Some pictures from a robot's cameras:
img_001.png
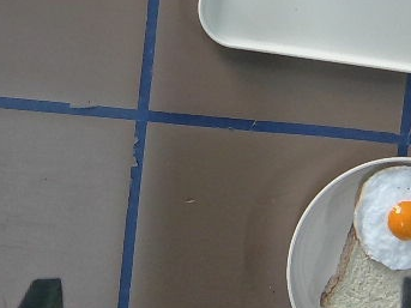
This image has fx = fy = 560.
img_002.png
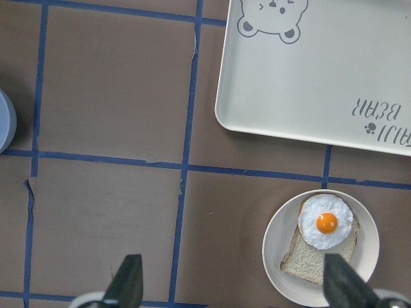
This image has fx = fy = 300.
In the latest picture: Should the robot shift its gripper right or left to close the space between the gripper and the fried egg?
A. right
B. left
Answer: A
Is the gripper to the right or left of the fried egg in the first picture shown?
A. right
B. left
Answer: B
